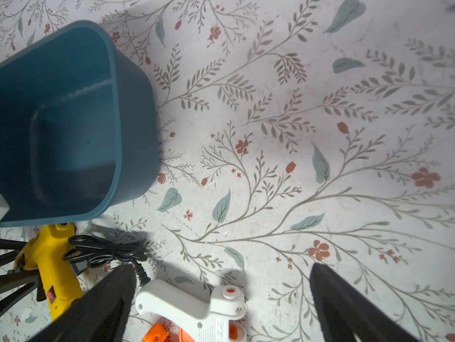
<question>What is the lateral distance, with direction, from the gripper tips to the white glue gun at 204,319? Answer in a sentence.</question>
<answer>Relative to the jaws, the side-to-side position of the white glue gun at 204,319 is 1.6 centimetres left.</answer>
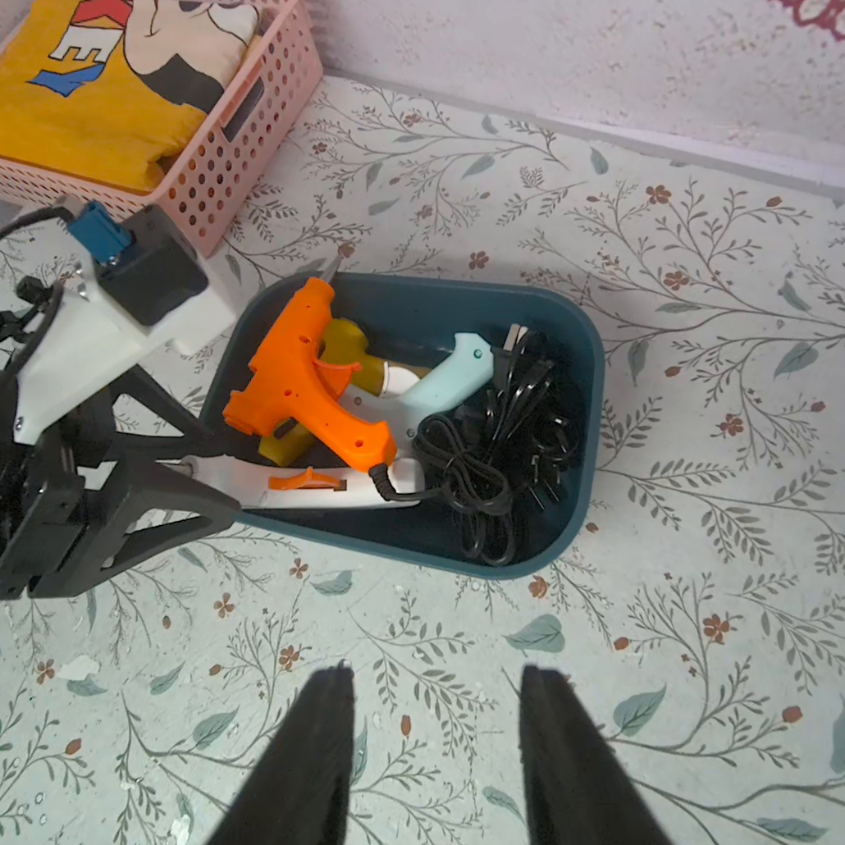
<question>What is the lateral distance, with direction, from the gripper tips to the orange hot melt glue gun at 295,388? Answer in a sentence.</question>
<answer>Relative to the jaws, the side-to-side position of the orange hot melt glue gun at 295,388 is 8.3 centimetres left.</answer>
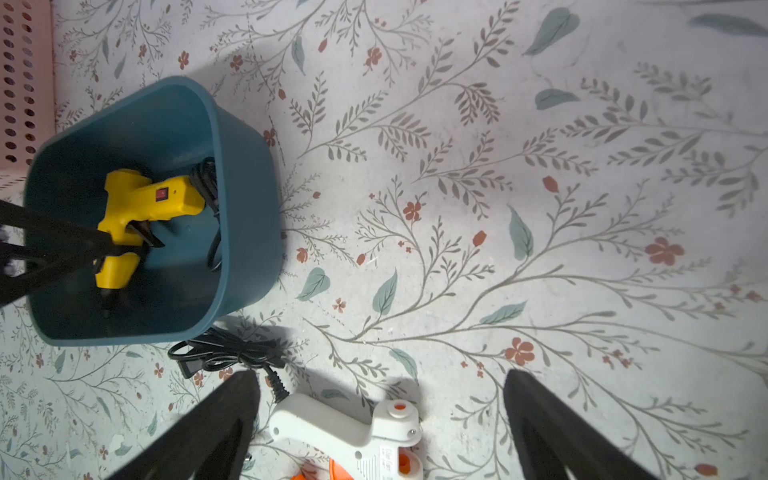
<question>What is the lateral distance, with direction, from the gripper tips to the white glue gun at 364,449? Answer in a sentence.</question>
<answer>Relative to the jaws, the side-to-side position of the white glue gun at 364,449 is 1.2 centimetres left.</answer>
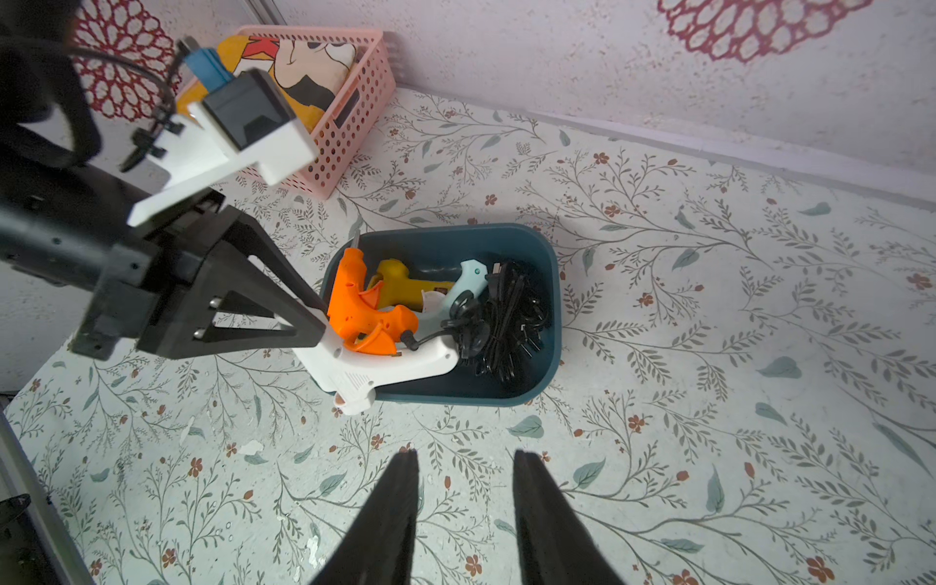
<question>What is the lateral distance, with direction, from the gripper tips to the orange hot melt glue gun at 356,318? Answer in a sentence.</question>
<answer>Relative to the jaws, the side-to-side position of the orange hot melt glue gun at 356,318 is 9.3 centimetres left.</answer>
